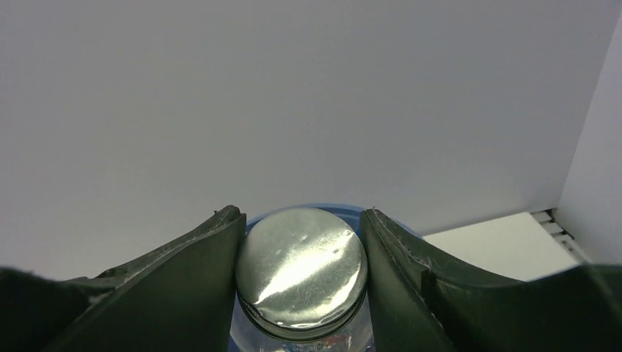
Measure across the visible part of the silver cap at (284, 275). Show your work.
Physical size ≈ 4.7 cm
Opposite edges: (235, 275), (366, 275)
Size in pixels = 366 - 235 = 131 px
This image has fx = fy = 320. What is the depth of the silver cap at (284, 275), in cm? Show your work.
Depth = focal length · physical size / size in pixels = 320 · 4.7 / 131 = 11.5 cm
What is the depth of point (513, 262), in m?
0.514
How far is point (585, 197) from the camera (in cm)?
51.7
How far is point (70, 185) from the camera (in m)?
0.470
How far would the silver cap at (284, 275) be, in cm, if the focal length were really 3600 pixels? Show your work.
Depth = focal length · physical size / size in pixels = 3600 · 4.7 / 131 = 129.2 cm
